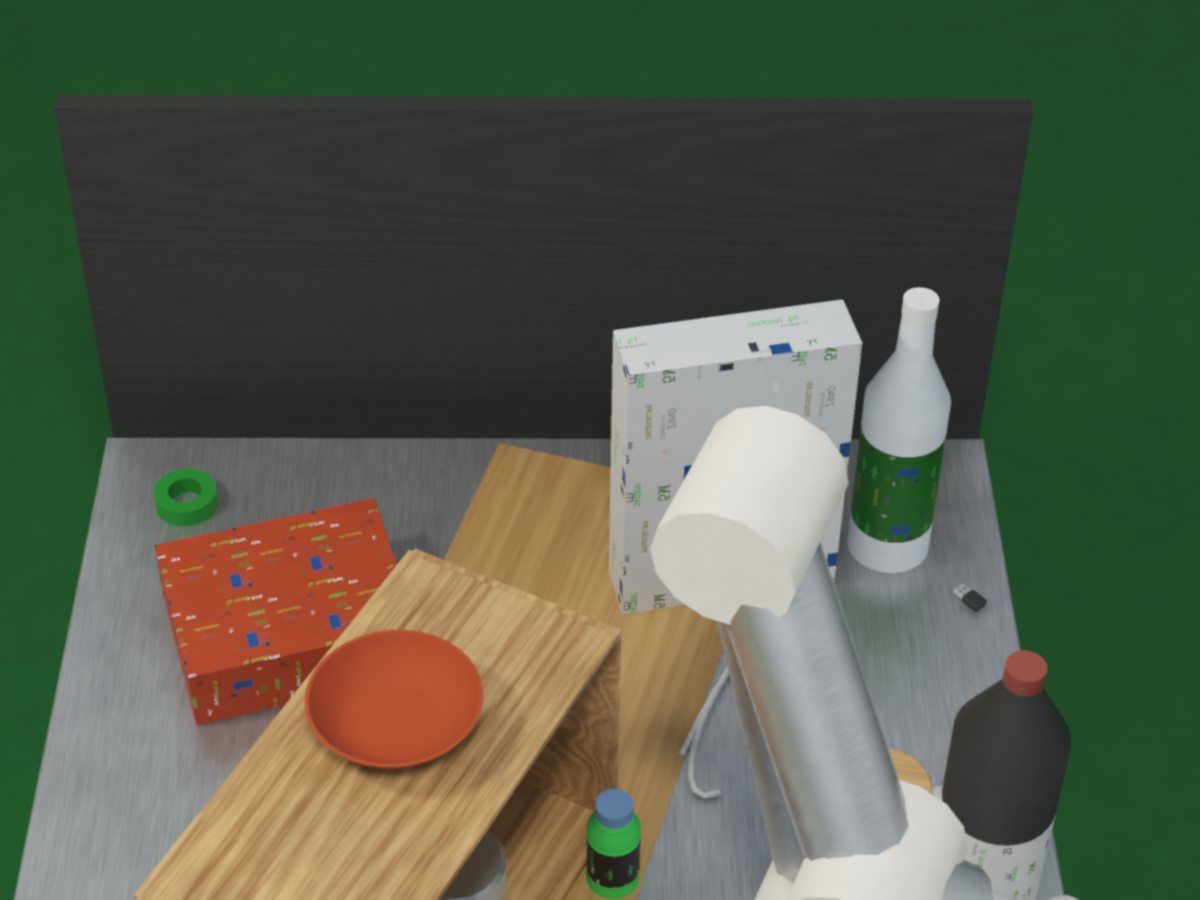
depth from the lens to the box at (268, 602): 209 centimeters.
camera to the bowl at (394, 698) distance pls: 179 centimeters.
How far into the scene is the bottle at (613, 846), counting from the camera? 190 centimeters.
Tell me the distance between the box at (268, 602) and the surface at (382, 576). 10 centimeters.
